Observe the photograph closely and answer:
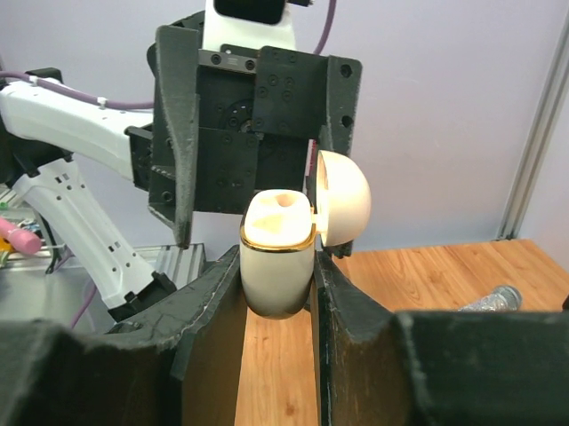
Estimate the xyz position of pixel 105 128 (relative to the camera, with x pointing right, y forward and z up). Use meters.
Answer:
(-0.167, 0.358, 0.079)

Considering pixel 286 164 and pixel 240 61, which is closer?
pixel 240 61

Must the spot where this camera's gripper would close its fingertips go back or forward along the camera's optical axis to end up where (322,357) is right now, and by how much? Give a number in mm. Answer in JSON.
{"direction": "back", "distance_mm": 59}

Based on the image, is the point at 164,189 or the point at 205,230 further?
the point at 205,230

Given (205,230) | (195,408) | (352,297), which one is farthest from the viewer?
(205,230)

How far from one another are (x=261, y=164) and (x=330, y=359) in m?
0.180

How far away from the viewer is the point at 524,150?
2.664 feet

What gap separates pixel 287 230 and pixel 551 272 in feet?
2.781

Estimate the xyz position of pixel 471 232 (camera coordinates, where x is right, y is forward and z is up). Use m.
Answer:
(0.455, 0.911, -0.049)

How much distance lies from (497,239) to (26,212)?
115.9cm

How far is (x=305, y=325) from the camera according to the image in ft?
2.132

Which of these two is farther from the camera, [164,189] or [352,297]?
[164,189]

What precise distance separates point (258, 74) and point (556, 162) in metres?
0.793

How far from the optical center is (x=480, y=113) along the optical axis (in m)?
0.762

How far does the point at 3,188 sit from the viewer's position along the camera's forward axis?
1126 millimetres

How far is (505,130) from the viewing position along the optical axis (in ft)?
2.574

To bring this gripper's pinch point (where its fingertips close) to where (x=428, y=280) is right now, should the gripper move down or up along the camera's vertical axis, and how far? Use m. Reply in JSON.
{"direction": "down", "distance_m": 0.115}

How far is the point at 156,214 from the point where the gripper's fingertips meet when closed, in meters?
0.090

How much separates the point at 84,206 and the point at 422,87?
2.027ft

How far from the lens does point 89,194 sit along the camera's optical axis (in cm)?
48.8

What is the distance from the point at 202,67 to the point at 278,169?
75mm

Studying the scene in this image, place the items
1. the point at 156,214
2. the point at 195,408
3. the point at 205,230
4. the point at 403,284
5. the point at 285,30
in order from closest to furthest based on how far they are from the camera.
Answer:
1. the point at 195,408
2. the point at 156,214
3. the point at 285,30
4. the point at 403,284
5. the point at 205,230

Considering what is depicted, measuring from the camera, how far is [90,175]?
2.483 feet

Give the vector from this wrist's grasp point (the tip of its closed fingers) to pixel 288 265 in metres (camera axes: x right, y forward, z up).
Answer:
(0.003, -0.041, 0.002)

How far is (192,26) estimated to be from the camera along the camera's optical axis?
0.266 metres

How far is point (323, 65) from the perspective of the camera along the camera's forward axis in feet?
0.737

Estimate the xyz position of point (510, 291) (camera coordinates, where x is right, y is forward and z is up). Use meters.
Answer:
(0.386, 0.637, -0.134)
